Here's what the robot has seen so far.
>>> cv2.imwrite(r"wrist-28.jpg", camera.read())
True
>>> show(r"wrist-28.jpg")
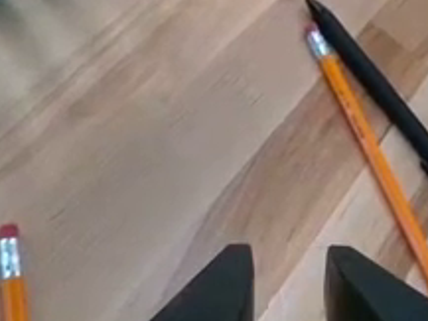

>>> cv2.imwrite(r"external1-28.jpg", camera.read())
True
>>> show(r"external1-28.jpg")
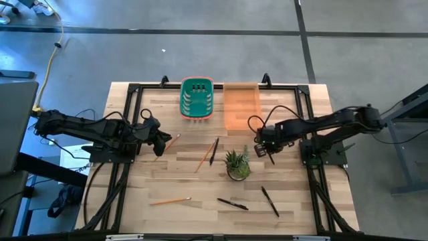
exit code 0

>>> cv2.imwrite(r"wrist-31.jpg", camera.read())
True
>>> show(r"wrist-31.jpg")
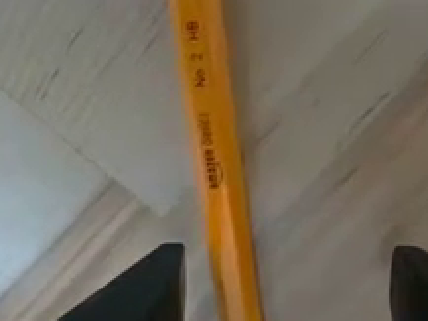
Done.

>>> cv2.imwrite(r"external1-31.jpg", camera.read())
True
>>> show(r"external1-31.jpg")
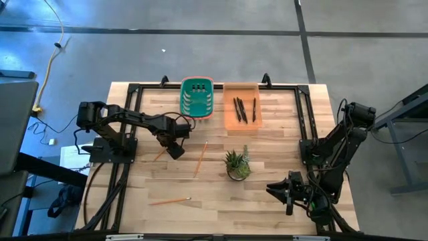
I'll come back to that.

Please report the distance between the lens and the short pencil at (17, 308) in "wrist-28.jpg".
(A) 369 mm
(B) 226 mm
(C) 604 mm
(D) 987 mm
B
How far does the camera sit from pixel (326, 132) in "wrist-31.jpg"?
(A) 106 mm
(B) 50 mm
A
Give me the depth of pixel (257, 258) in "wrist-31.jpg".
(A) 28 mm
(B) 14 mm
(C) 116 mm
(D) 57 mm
C
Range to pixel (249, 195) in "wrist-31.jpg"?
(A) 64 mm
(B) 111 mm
B
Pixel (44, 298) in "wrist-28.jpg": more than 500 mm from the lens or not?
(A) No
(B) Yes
A
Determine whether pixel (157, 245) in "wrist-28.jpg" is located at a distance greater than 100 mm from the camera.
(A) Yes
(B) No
A
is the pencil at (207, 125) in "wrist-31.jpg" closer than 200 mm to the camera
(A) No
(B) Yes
B
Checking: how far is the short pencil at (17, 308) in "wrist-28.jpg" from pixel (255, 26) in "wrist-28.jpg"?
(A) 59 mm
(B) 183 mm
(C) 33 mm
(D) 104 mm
B
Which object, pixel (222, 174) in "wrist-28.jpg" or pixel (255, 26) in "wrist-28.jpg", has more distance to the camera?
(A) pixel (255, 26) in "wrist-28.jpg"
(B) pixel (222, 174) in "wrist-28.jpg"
A
